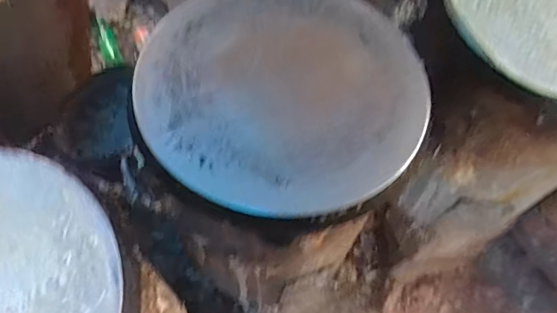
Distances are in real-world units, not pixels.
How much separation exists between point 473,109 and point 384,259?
656mm

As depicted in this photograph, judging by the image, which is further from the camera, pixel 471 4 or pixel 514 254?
pixel 514 254

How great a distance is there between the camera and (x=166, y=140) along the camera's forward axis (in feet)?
2.634

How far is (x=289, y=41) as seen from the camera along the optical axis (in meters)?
0.733

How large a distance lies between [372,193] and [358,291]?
54.9cm

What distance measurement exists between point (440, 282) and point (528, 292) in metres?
0.224

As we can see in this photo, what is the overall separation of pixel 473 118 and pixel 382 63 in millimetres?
169

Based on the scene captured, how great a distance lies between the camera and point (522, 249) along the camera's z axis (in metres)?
1.246

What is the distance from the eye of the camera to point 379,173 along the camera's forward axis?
0.811 m

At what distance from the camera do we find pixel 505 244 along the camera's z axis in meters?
1.257

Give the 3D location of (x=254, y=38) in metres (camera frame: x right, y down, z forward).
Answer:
(-0.037, -0.186, 0.736)

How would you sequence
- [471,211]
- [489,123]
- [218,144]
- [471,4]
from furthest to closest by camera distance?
[471,211] → [218,144] → [489,123] → [471,4]

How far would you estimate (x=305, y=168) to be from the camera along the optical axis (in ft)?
2.775

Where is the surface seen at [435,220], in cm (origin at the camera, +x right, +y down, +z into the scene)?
(32.6, 13.2, 99.9)

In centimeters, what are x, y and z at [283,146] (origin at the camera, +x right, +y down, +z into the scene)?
(0.9, -1.8, 83.7)

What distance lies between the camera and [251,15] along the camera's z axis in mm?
714

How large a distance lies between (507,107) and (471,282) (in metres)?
0.779

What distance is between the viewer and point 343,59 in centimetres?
73.5

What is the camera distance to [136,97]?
0.764 m

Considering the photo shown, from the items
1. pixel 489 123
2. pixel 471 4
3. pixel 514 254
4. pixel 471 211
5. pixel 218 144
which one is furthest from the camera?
pixel 514 254

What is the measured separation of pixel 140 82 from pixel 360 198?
0.425 m

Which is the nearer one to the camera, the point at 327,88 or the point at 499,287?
the point at 327,88

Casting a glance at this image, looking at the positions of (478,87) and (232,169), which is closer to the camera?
(478,87)
